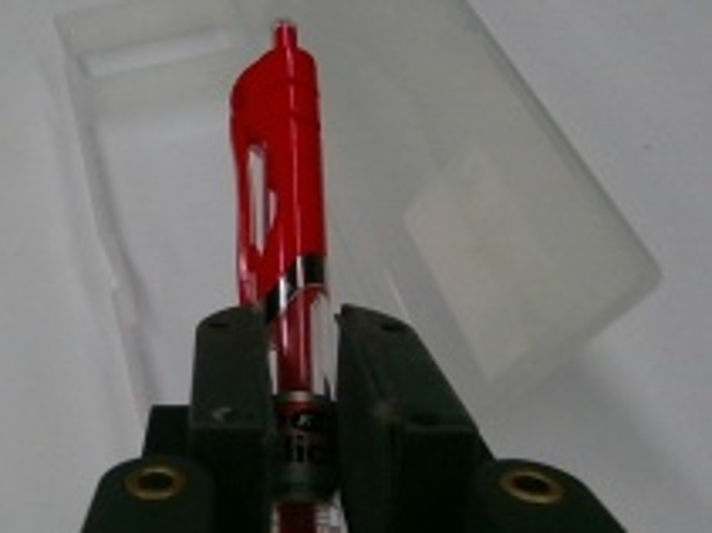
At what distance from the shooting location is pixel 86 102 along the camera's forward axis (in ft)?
0.916

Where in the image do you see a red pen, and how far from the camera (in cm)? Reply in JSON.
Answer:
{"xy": [281, 187], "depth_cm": 10.0}

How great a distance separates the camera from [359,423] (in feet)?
0.273

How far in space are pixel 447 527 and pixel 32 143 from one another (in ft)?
0.798

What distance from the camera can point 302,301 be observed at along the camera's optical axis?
0.095 meters

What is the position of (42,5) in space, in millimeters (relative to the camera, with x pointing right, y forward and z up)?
(-139, 314, 117)

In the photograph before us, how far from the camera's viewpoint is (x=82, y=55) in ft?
0.973

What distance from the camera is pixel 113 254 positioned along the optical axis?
236 millimetres

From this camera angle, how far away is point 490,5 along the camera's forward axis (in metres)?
0.336

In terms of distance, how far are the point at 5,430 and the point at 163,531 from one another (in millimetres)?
165

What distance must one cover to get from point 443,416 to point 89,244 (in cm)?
19.4

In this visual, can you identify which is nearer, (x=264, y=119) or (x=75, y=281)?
(x=264, y=119)

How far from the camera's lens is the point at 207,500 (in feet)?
0.212

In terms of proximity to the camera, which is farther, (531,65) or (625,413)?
(531,65)

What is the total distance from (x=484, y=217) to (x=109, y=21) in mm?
203

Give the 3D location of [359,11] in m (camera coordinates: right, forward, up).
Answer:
(0.000, 0.235, 0.079)

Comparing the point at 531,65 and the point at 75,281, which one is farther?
the point at 531,65

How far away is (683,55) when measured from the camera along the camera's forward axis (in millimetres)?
324
